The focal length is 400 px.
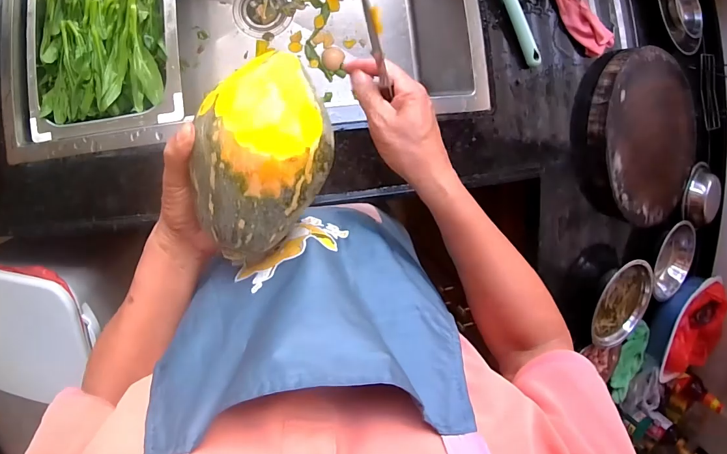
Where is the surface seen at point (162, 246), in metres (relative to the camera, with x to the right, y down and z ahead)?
(-0.186, 0.024, 0.342)

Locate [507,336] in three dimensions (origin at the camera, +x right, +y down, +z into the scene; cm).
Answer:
(14.9, 11.7, 38.6)

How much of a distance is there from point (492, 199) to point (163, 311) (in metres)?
0.644

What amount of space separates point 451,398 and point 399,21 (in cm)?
69.6

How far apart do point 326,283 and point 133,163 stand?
1.201 ft

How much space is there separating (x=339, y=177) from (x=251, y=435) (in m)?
0.384

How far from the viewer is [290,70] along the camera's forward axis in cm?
28.5

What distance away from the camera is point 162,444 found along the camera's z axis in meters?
0.193

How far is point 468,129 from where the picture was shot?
1.828 ft

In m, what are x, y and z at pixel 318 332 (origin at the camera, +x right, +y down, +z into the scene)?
(-0.025, 0.062, 0.228)

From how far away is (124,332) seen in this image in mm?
331

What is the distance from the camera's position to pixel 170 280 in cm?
35.2

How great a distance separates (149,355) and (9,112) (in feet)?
1.422

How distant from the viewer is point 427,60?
2.452 ft

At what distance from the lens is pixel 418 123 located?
355mm

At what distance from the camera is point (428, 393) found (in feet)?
0.785

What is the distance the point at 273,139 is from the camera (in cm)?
27.0

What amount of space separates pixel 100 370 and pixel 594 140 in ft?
2.546
